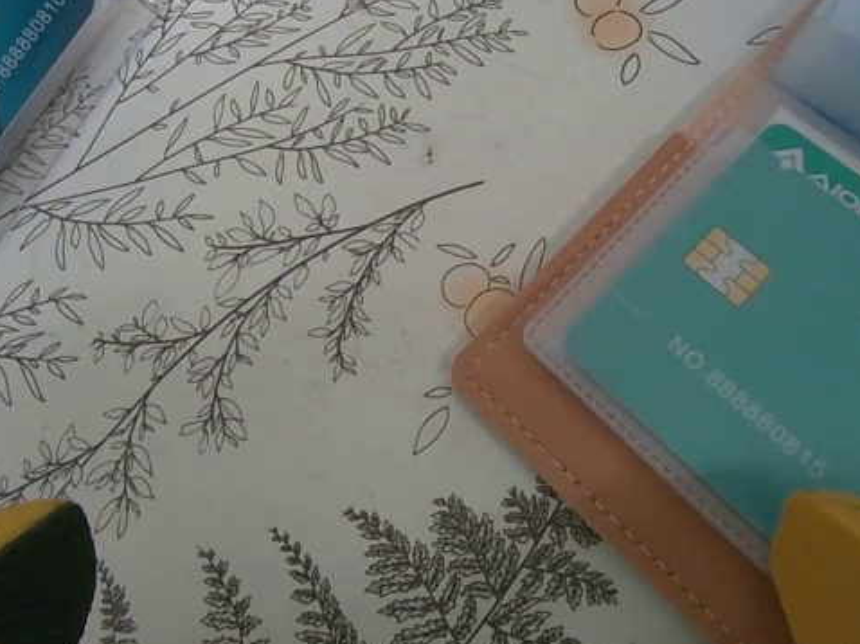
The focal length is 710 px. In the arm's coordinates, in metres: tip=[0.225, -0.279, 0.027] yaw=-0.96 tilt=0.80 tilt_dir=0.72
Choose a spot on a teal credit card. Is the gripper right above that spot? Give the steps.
Teal credit card: pixel (801, 339)
Where the gripper would land: (444, 531)
Offset right in the picture ≈ 0.055 m
Offset up in the picture ≈ 0.026 m
Picture right, in the arm's axes = (cos(yaw), sin(yaw)) = (cos(-0.96), sin(-0.96)) = (0.574, -0.819)
Picture up, in the arm's axes = (-sin(yaw), cos(yaw)) = (0.819, 0.574)
Move = offset right * picture right + offset up * picture up = 0.055 * (0.574, -0.819) + 0.026 * (0.819, 0.574) = (0.053, -0.030) m
New position = tip + move = (0.225, -0.279) + (0.053, -0.030) = (0.278, -0.309) m
Distance to move = sqrt(0.053^2 + (-0.030)^2) = 0.061 m
Lined up (within 0.02 m)? 0.061 >= 0.02, so no
